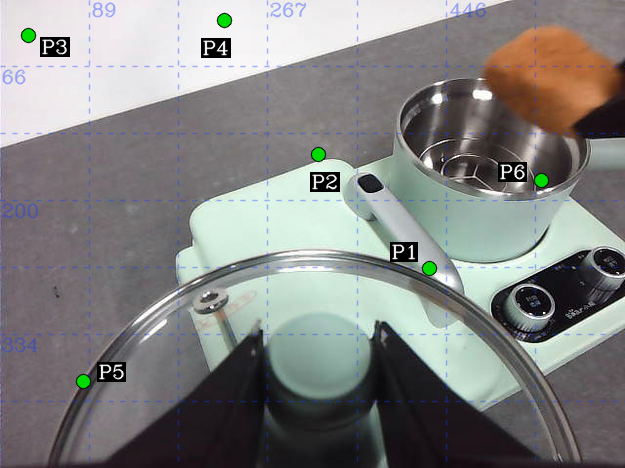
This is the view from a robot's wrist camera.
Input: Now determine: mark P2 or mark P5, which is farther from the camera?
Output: Mark P2.
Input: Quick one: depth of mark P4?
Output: 625 mm.
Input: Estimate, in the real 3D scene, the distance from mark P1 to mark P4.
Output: 499 mm.
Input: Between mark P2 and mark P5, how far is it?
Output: 457 mm.
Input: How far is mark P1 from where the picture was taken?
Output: 309 mm.
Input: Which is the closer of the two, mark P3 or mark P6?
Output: Mark P6.
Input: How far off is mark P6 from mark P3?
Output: 593 mm.
